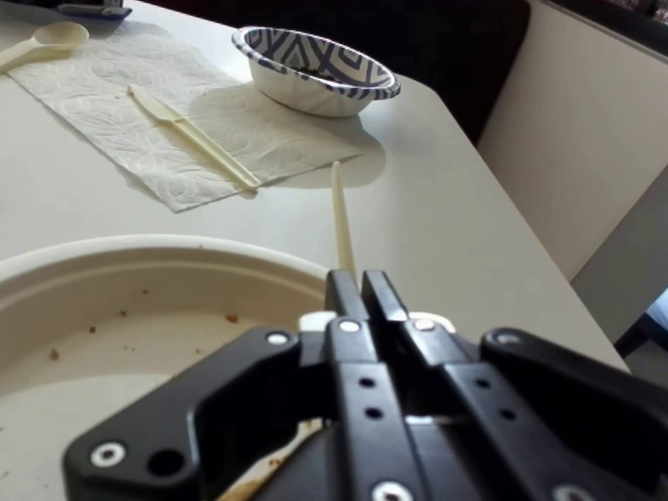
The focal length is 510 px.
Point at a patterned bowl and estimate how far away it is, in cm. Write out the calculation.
Position in the image: (293, 86)
Edge pixels: (243, 55), (394, 97)
Size in the image = √((394 − 243)² + (97 − 55)²) = 157 px
Real size ≈ 12.5 cm
Distance from the camera = focal length × real size ÷ size in the image = 510 × 12.5 ÷ 157 = 40.6 cm
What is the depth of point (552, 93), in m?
0.929
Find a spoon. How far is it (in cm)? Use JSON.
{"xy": [57, 38], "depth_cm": 39.7}
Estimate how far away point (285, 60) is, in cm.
49.1
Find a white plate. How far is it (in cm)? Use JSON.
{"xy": [119, 254], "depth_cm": 18.5}
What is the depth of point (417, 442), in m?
0.088
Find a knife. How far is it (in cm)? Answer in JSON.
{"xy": [203, 146], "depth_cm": 31.8}
